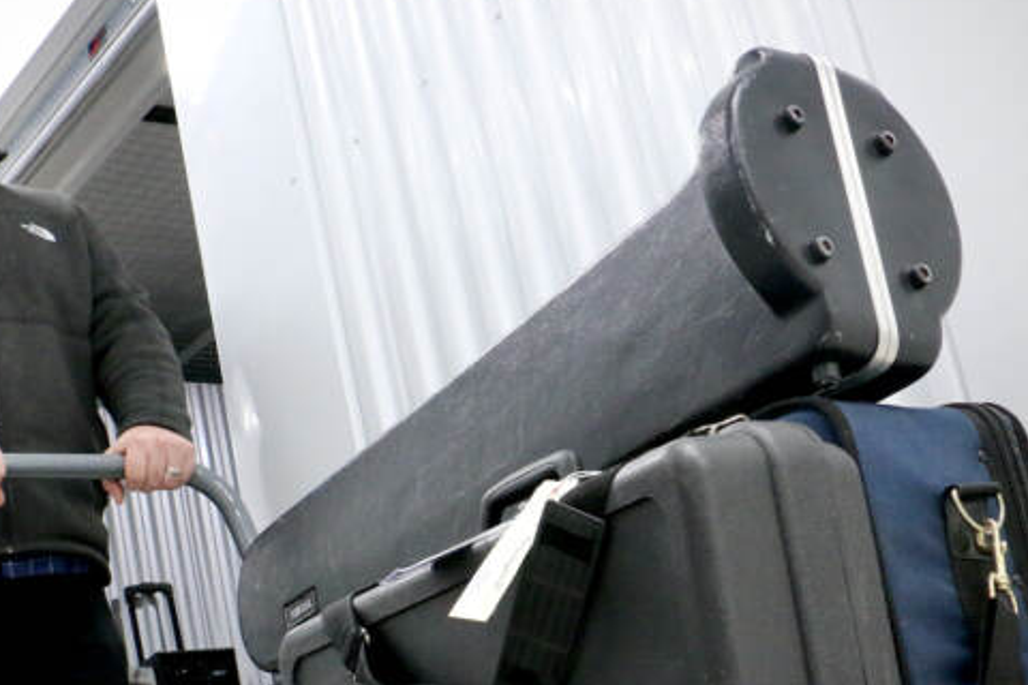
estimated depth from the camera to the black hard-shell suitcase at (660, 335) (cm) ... 180
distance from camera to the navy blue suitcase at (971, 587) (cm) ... 169
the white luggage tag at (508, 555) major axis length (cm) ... 14
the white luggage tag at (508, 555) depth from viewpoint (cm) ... 161
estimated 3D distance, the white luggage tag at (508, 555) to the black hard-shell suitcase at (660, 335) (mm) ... 308
